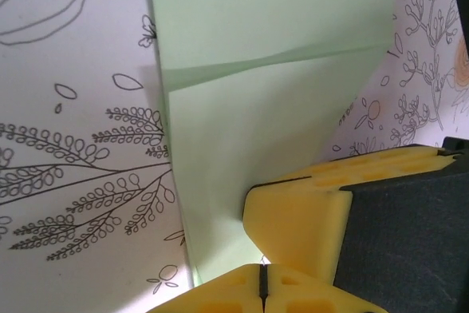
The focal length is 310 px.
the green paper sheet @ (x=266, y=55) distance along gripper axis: 33 mm
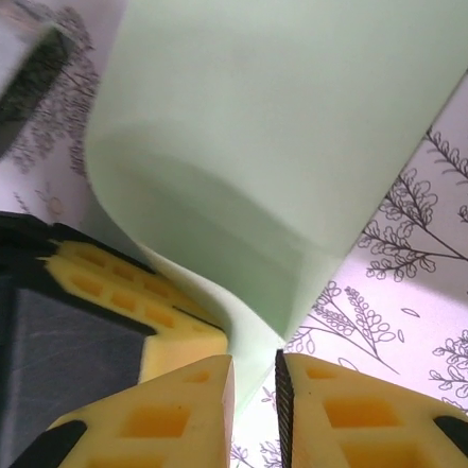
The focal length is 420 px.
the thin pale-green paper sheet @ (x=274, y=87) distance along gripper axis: 53 mm
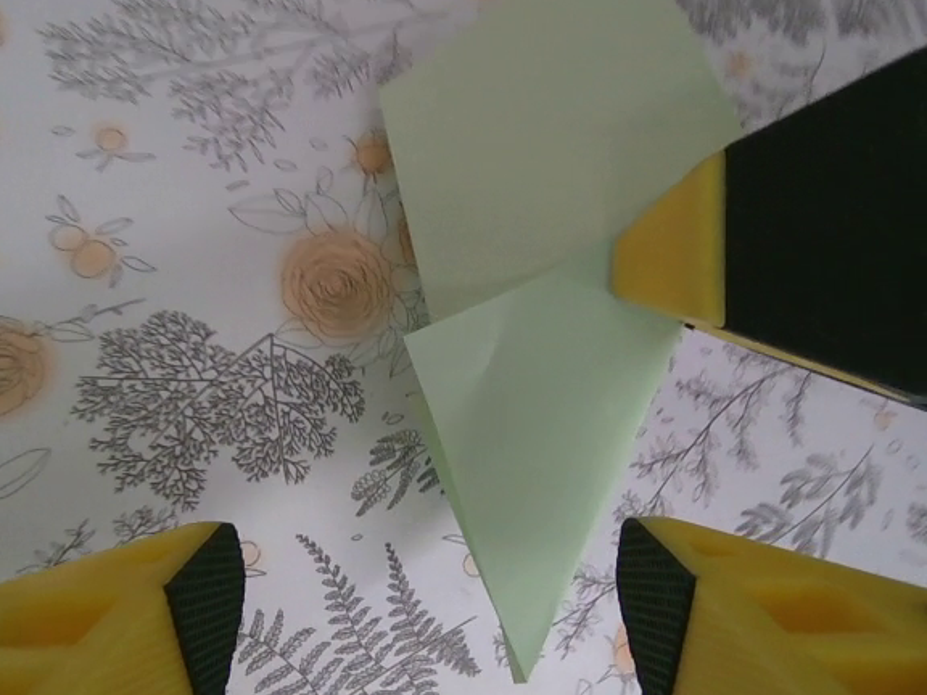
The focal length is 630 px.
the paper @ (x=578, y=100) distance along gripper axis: 117 mm
